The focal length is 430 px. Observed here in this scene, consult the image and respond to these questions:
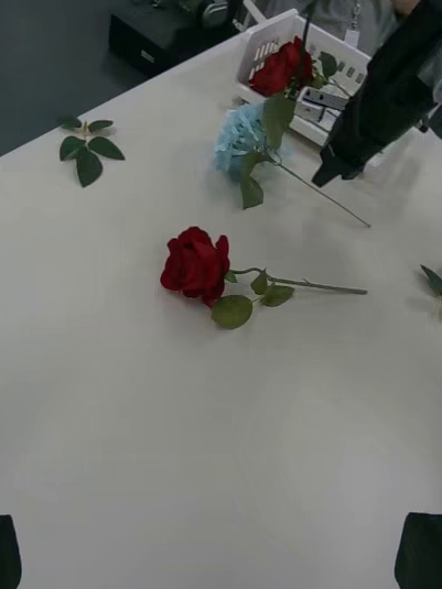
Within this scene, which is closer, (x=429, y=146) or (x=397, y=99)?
(x=397, y=99)

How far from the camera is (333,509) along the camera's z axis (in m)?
0.434

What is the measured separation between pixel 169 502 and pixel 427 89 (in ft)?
1.717

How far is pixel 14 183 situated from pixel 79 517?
427 millimetres

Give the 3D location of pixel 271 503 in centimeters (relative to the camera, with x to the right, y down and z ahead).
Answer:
(5.0, 20.8, 41.9)

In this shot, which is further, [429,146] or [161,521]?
[429,146]

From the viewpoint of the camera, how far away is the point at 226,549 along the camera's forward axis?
0.380 meters

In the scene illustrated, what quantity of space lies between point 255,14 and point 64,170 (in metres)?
1.037

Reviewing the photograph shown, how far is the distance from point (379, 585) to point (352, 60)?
0.978 metres

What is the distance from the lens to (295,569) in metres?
0.388

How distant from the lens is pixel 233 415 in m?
0.464

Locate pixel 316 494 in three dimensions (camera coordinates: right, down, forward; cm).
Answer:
(9.9, 20.8, 43.9)

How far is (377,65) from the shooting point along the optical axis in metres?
0.519

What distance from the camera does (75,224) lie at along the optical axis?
0.559 m

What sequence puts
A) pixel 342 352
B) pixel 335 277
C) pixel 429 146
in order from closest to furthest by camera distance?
pixel 342 352 → pixel 335 277 → pixel 429 146

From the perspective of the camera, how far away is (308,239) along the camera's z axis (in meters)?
0.687

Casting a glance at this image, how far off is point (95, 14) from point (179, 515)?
2.991 m

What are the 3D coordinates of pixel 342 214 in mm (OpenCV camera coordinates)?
(210, -139, 759)

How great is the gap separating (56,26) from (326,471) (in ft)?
8.991

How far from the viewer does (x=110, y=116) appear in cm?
72.2

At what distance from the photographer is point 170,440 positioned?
0.426m

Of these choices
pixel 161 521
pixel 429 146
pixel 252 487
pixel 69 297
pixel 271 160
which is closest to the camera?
pixel 161 521

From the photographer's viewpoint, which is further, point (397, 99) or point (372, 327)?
point (372, 327)
